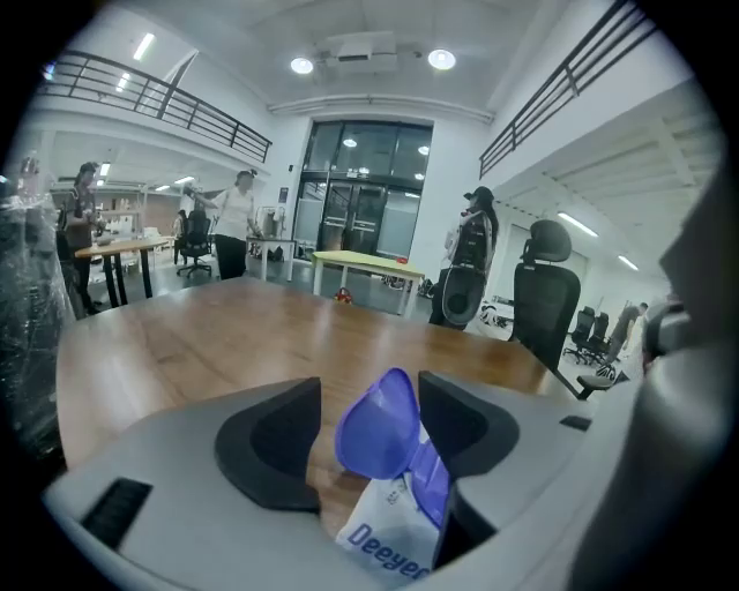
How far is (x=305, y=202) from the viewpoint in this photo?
4.28 meters

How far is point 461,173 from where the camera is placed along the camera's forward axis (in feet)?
10.85

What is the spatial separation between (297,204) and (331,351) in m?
5.14

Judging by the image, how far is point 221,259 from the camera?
1582 millimetres

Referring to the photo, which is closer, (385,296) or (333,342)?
(333,342)

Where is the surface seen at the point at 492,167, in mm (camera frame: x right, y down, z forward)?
(2355, -2432, 2537)

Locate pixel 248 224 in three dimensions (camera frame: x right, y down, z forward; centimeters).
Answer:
(-151.2, -85.1, 182.3)

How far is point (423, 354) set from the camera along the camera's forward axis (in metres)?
0.33

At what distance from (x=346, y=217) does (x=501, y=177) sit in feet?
11.38

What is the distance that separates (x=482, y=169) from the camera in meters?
3.07

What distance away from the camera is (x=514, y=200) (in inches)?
109.11

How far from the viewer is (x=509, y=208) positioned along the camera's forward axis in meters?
3.28

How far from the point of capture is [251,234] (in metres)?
2.05

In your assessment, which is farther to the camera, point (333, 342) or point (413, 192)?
point (413, 192)

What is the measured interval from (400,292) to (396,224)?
174.3cm

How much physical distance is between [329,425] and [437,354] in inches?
9.87

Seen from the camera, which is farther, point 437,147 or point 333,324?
point 437,147
